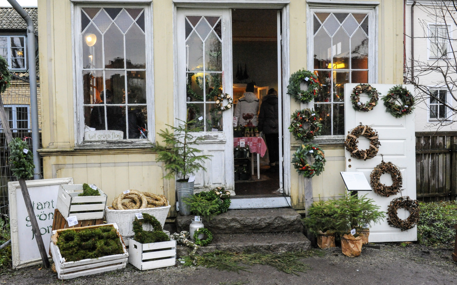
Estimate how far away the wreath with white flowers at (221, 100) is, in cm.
490.2
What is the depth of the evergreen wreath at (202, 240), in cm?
410.2
